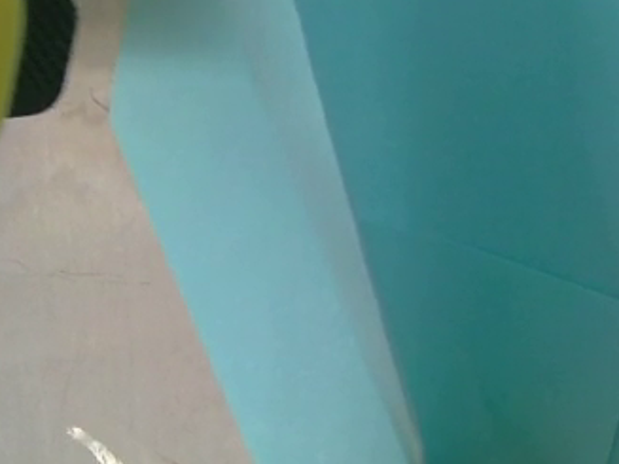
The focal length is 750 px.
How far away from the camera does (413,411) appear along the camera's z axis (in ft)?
0.311

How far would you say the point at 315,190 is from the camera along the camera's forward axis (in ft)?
0.335

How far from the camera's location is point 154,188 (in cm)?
11.9

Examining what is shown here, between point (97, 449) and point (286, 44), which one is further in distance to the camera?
point (97, 449)

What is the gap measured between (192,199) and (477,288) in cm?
4.8

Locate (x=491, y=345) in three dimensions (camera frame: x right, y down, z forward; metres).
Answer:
(0.022, 0.014, 0.088)

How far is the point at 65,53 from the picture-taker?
0.097 m

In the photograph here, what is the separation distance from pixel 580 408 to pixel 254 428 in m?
0.049

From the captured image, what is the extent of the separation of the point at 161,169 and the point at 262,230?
0.021 meters

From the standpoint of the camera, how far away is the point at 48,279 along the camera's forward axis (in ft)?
0.443

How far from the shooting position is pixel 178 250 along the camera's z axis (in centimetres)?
11.7

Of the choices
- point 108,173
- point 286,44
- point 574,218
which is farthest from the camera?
point 108,173

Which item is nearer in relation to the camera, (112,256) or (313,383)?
(313,383)

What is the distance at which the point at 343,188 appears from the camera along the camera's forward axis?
0.325ft

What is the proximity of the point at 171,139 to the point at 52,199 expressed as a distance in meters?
0.029

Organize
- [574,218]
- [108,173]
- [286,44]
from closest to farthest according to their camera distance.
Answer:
[574,218]
[286,44]
[108,173]

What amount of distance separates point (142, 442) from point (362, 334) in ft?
0.154

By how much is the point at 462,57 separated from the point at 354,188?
22mm

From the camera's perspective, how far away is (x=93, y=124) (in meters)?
0.126

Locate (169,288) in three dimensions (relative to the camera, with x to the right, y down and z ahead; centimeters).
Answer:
(-2.1, 0.9, 11.9)

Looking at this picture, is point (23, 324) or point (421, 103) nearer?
point (421, 103)

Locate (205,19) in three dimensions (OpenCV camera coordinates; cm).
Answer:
(-1.5, -3.1, 11.2)

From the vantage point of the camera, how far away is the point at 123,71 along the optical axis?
0.399 feet
